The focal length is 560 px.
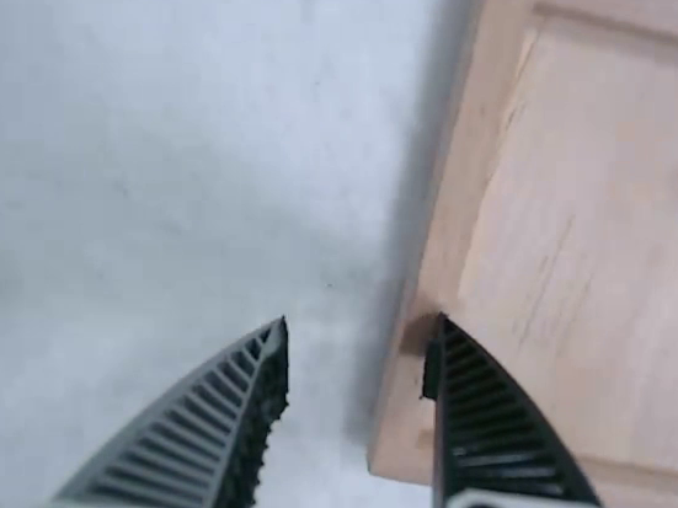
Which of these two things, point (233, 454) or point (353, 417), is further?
point (353, 417)

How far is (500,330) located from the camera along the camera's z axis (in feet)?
0.414

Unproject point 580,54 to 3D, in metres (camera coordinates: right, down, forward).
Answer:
(0.044, -0.037, 0.105)

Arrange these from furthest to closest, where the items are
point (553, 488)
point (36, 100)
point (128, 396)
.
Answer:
point (128, 396)
point (36, 100)
point (553, 488)

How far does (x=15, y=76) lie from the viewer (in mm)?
106

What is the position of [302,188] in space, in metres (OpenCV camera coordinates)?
(-0.008, -0.014, 0.116)

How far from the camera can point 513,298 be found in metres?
0.124

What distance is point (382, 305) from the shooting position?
124 millimetres

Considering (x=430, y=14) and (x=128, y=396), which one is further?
(x=128, y=396)

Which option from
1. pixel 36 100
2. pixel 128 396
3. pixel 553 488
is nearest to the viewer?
pixel 553 488

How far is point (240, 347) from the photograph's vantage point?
0.115 meters

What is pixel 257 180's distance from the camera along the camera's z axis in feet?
0.377

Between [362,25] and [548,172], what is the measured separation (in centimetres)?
4.7

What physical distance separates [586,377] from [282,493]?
3.06 inches

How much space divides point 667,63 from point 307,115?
0.068 meters

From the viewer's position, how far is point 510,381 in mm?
107

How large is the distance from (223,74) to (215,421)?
6.5 centimetres

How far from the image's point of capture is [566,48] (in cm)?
10.5

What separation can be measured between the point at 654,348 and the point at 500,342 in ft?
0.113

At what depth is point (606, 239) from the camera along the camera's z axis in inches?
4.74

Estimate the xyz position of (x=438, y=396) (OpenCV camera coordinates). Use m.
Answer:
(0.019, 0.027, 0.108)

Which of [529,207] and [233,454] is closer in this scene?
[233,454]
